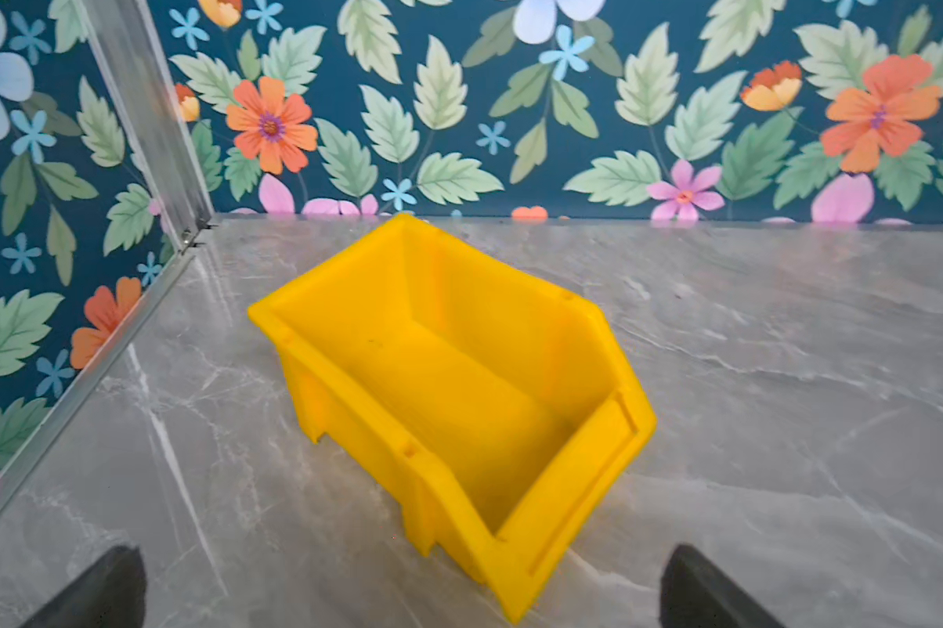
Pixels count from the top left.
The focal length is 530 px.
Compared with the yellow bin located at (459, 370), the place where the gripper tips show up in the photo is lower.
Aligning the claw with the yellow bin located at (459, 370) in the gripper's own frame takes 0.034 m to the right and 0.118 m down.
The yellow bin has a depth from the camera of 0.341 m.
